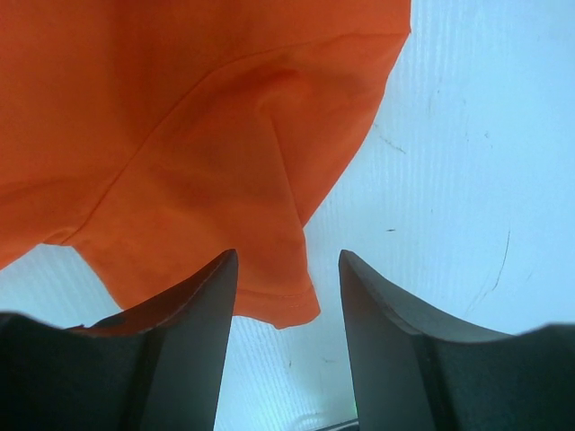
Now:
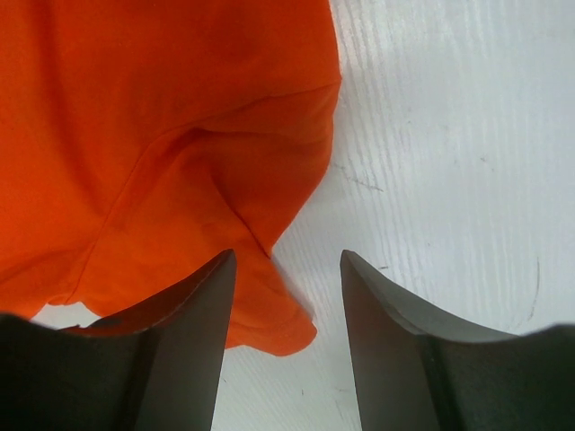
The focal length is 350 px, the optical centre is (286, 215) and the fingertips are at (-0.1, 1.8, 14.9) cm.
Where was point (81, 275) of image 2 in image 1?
[95, 208]
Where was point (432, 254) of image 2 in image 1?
[432, 221]
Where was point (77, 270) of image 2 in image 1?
[92, 202]
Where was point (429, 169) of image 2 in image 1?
[445, 138]
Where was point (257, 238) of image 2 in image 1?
[296, 196]
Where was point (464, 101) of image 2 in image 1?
[482, 81]
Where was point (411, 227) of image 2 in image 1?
[420, 193]
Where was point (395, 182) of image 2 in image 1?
[416, 147]
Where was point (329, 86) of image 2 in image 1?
[399, 35]
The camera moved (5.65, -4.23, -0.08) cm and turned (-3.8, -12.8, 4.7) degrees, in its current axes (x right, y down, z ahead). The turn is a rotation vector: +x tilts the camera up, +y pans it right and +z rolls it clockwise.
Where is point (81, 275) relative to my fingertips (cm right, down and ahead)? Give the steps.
Match in image 1: (95, 208)
Lens distortion: small
Without the rotation = (95, 208) rotated by (3.8, 12.8, -4.7) degrees = (186, 198)
Shift in x = 186 - 81 = 105 px
Pixels from centre = 186 - 286 = -100 px
Depth = (focal length × move right - pixels from centre × move ahead) / shift = (350 × 5.65 - (-100) × (-0.08)) / 105 = (1977.5 - 8) / 105 = 1969.5 / 105 = 18.8 cm
Right of the camera = (x - centre x) × depth / focal length = (81 - 286) × 18.8 / 350 = -11.0 cm
Down from the camera = (y - centre y) × depth / focal length = (275 - 215) × 18.8 / 350 = 3.2 cm
Offset = (right, down, depth) - fingertips = (-11.0, 3.2, 18.8) - (-0.1, 1.8, 14.9) = (-10.9, 1.4, 3.9) cm
Would the fingertips close on that exact spot? no
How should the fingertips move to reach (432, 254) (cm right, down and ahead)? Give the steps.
Match in image 1: (432, 221)
Lens distortion: small
Without the rotation = (432, 221) rotated by (3.8, 12.8, -4.7) degrees = (535, 180)
Shift in x = 535 - 432 = 103 px
Pixels from centre = 535 - 286 = 249 px
Depth = (focal length × move right - pixels from centre × move ahead) / shift = (350 × 5.65 - 249 × (-0.08)) / 103 = (1977.5 - (-19.92)) / 103 = 1997.42 / 103 = 19.4 cm
Right of the camera = (x - centre x) × depth / focal length = (432 - 286) × 19.4 / 350 = 8.1 cm
Down from the camera = (y - centre y) × depth / focal length = (254 - 215) × 19.4 / 350 = 2.2 cm
Offset = (right, down, depth) - fingertips = (8.1, 2.2, 19.4) - (-0.1, 1.8, 14.9) = (8.2, 0.4, 4.5) cm
Would the fingertips close on that exact spot? no
